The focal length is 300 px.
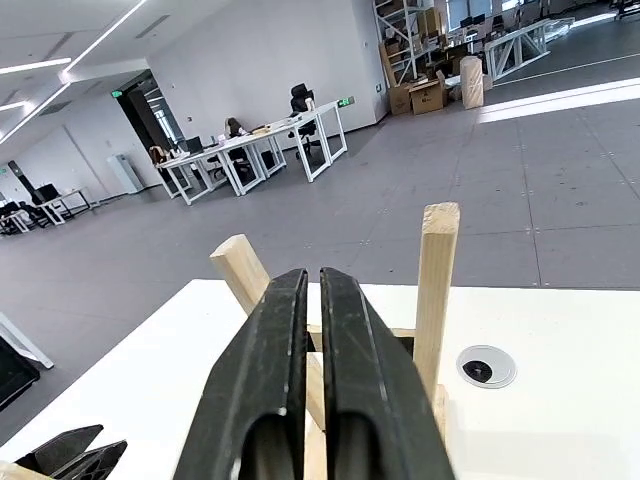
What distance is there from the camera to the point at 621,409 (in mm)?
267

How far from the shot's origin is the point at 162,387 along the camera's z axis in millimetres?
492

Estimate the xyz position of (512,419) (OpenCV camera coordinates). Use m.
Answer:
(0.188, 0.154, 0.292)

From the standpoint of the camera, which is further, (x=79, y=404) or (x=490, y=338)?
(x=79, y=404)

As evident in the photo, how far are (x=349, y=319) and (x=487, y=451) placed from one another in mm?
304

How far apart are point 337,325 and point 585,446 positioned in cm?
32.8

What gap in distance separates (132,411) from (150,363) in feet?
0.325

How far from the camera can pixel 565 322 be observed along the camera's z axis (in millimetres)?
354

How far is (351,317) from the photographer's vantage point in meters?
0.068

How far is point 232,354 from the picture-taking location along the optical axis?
0.209 ft

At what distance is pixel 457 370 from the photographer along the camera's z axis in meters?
0.351

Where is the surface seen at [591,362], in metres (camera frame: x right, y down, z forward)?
(0.281, 0.105, 0.309)

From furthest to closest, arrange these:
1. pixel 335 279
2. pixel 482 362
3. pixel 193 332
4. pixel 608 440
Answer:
pixel 193 332
pixel 482 362
pixel 608 440
pixel 335 279

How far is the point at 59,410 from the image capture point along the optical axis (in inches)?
20.66

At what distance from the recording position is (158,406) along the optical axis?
458 millimetres

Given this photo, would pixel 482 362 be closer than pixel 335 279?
No

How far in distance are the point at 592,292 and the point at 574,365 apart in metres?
0.118

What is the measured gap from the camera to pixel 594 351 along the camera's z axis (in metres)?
0.317

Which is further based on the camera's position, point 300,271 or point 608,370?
point 608,370

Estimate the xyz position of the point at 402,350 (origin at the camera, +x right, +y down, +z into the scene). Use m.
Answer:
(0.018, 0.019, 0.063)

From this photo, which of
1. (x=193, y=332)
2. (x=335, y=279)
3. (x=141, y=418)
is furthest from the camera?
(x=193, y=332)

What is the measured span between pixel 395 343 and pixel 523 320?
396mm
